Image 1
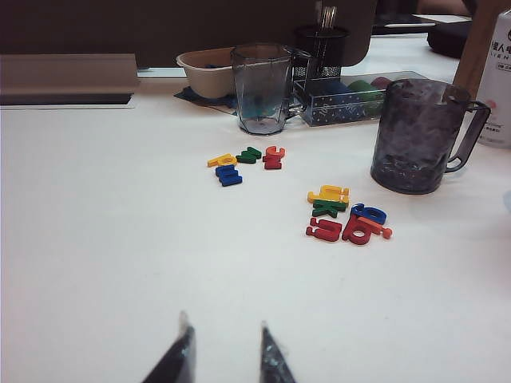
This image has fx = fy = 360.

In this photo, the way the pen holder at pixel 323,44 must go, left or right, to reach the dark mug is right.
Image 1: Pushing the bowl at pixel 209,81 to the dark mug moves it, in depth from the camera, closer
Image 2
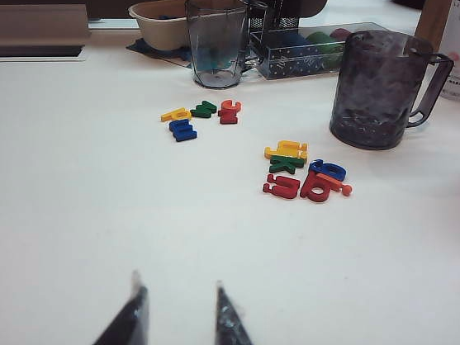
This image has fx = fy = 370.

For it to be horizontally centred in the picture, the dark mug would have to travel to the left.
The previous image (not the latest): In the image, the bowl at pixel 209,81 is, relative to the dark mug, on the left.
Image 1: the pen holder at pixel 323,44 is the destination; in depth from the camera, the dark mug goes farther
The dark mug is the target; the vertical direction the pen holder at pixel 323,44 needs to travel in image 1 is down.
